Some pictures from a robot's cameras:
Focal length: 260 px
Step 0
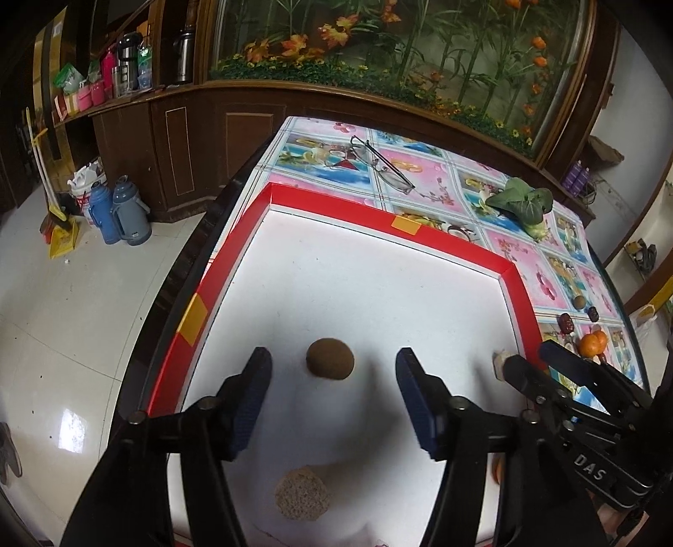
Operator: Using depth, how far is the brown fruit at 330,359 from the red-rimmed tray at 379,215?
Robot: Approximately 4.9 inches
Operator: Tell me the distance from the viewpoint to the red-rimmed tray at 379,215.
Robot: Approximately 8.1 inches
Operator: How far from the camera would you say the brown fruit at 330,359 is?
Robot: Approximately 5.5 inches
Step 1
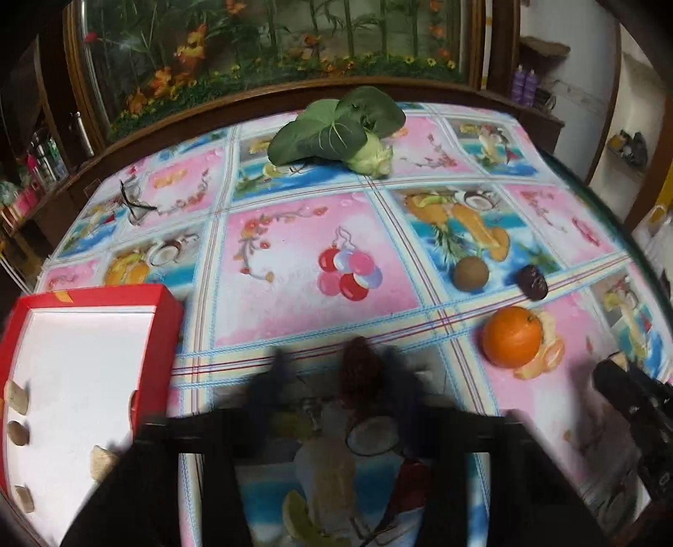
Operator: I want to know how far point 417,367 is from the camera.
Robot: Approximately 4.6 inches
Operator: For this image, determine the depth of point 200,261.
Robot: Approximately 6.7 inches
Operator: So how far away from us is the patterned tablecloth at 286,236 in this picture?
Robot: Approximately 7.1 inches
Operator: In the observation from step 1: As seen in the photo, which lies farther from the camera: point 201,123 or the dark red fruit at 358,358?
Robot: Point 201,123
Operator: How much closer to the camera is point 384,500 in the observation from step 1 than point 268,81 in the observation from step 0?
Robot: 27.4 inches
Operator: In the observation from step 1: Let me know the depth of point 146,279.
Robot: Approximately 6.5 inches
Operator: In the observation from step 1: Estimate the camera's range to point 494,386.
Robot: Approximately 4.2 inches
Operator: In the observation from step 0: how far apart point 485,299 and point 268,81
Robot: Approximately 42.2 inches
